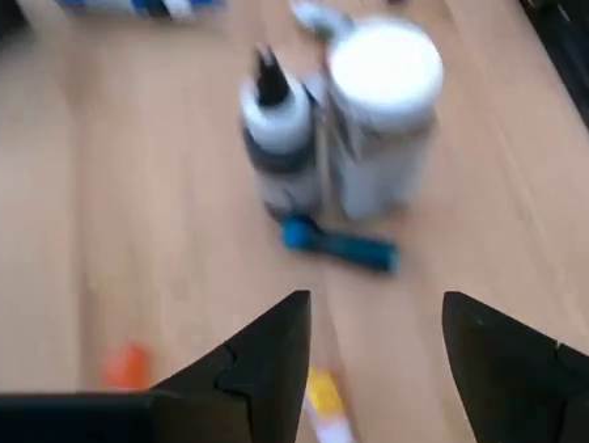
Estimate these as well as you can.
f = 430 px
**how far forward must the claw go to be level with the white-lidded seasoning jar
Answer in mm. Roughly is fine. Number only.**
80

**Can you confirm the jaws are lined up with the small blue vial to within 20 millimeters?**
No.

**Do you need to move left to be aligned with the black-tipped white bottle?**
Yes.

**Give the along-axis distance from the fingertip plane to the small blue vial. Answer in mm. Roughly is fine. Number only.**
129

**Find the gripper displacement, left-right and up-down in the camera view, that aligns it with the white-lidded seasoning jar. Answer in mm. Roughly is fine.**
right by 5 / up by 45

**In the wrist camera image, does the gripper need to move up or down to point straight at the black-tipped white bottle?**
up

